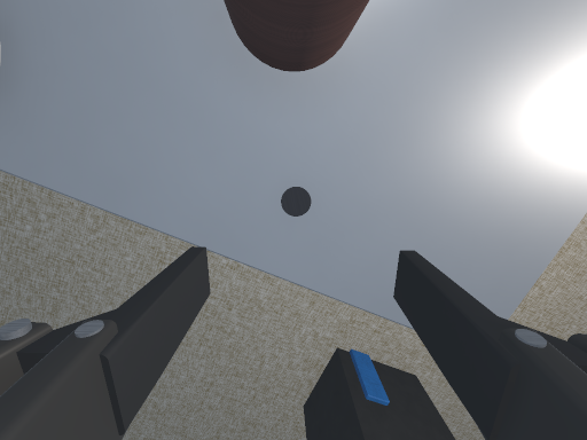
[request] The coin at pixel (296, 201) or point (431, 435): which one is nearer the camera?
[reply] The coin at pixel (296, 201).
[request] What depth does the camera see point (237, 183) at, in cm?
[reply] 19.9 cm.
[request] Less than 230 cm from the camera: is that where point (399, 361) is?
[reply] Yes.
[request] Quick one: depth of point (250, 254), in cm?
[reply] 21.5 cm.
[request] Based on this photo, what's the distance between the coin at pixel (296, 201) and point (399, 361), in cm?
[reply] 156.6 cm.
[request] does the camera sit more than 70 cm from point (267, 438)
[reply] Yes.
